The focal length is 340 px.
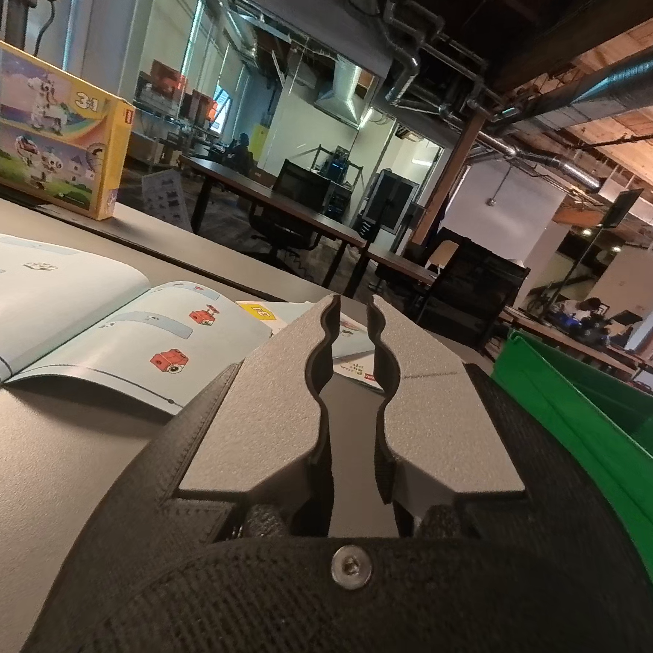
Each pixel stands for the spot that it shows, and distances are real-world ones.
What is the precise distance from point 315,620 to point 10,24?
859 millimetres

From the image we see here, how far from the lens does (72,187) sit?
439 mm

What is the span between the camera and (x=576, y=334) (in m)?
2.868

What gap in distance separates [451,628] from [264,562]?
0.027 m

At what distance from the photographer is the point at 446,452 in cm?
6.9

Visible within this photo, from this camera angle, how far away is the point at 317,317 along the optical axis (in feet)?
0.386

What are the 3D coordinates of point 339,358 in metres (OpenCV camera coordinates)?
(0.017, 0.035, 0.372)

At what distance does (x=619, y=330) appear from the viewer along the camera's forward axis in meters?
4.499

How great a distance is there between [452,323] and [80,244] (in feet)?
6.616

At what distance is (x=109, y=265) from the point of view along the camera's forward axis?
32.2 cm

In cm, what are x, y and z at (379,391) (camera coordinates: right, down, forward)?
(5.6, 6.6, 34.2)

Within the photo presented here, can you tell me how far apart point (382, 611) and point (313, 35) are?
5407mm

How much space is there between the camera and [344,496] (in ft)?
0.673

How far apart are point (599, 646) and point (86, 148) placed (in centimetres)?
54.7

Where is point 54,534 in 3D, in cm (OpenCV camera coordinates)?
(-10.0, 7.8, 13.7)

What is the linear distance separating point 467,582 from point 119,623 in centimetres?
4.7

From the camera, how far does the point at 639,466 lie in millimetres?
172

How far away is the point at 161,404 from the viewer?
201 mm
